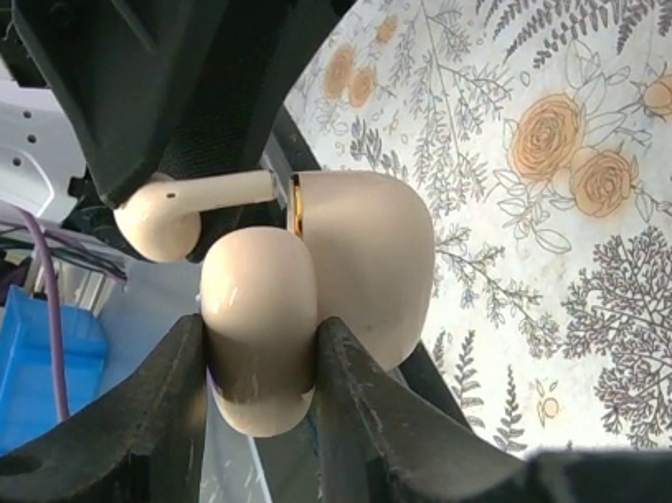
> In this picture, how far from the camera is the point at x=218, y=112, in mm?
Looks like 154mm.
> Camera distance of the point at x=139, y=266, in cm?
Roughly 82.2cm from the viewpoint.
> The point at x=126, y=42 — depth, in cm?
The point at x=126, y=42 sits about 15.3cm away.
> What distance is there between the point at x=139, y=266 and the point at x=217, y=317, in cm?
72.3cm or so.
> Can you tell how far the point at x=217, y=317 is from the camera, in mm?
Roughly 130mm from the viewpoint.
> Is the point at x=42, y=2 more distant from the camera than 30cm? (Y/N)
N.
